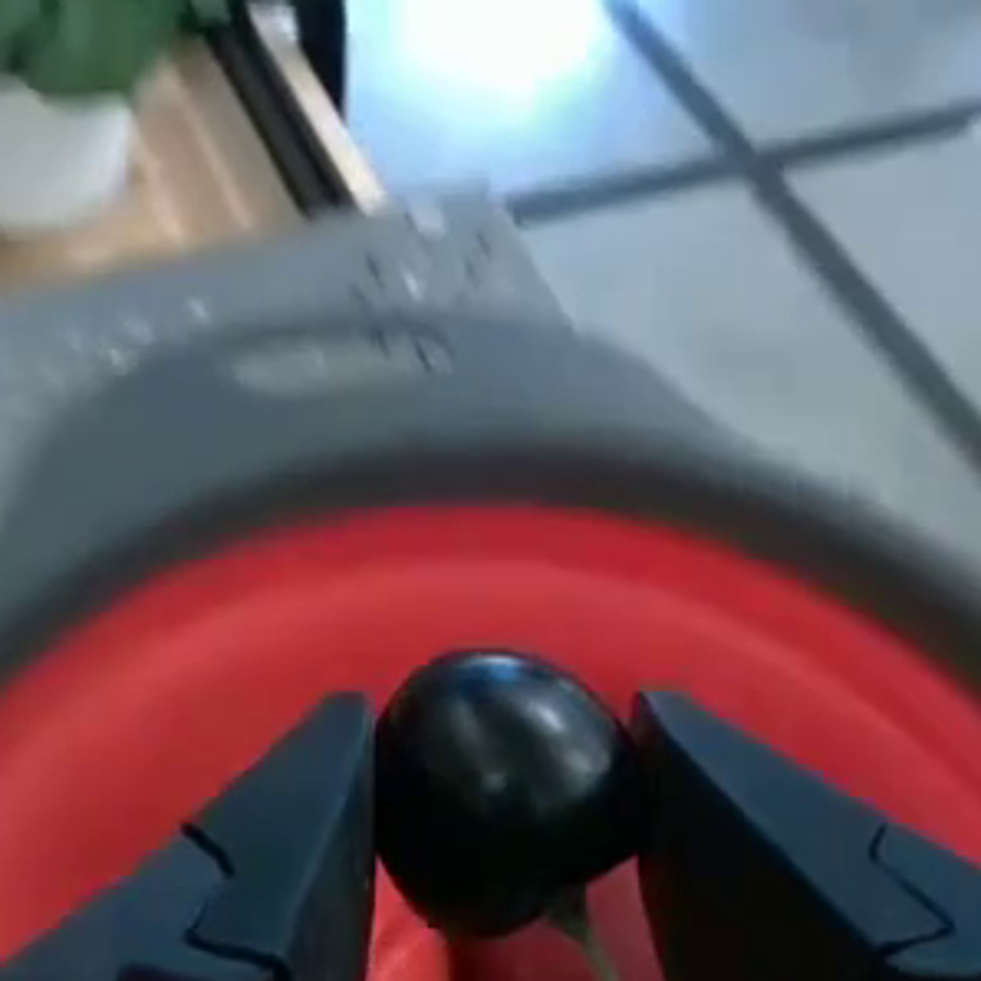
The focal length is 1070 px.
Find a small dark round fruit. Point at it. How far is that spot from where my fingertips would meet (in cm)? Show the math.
Where the fingertips would meet: pixel (524, 751), depth ≈ 10.9 cm
Small dark round fruit: pixel (511, 808), depth ≈ 9.1 cm
Ahead = object depth - fingertip depth = 9.1 - 10.9 = -1.8 cm
Right of the fingertips ≈ -0.3 cm
Down from the fingertips ≈ 0.2 cm
Distance = √(ahead² + right² + down²) = √((-1.8)² + (-0.3)² + 0.2²) = 1.8 cm
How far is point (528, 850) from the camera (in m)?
0.09
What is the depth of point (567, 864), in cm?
9.3
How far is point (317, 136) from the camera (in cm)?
49.7
